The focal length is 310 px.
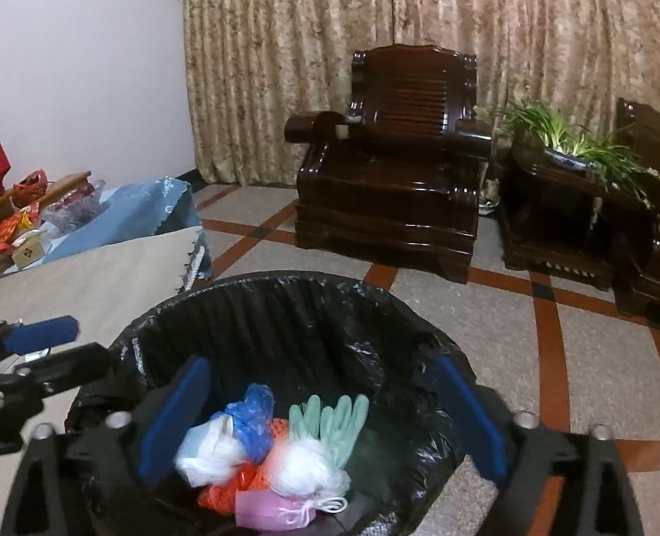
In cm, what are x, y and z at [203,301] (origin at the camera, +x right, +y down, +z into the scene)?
(-15.2, 4.0, 34.3)

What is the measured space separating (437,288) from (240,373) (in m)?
0.934

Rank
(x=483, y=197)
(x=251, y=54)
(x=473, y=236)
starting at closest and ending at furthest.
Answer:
(x=473, y=236) → (x=483, y=197) → (x=251, y=54)

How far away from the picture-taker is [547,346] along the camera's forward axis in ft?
2.681

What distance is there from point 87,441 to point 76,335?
0.136 meters

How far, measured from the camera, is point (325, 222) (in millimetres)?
1310

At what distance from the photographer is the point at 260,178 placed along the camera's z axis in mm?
2305

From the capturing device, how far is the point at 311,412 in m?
0.331

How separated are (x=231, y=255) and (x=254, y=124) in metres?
1.229

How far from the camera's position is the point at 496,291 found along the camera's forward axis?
1.080 metres

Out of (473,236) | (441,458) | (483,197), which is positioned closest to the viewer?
(441,458)

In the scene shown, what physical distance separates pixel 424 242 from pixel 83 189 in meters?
1.234

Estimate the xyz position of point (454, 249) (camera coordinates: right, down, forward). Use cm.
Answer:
(47.7, -7.2, 109.6)

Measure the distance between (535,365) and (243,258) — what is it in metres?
1.280

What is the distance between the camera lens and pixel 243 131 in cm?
213.5

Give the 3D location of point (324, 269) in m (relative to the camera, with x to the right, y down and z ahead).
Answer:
(-0.024, 0.005, 1.277)

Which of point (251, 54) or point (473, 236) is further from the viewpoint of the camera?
point (251, 54)

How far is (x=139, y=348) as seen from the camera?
0.274 m

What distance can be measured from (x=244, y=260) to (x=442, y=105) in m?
1.276

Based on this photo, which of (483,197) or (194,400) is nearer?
(194,400)

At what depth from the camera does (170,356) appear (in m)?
0.308

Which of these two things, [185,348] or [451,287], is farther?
[451,287]

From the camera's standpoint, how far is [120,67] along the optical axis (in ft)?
4.736
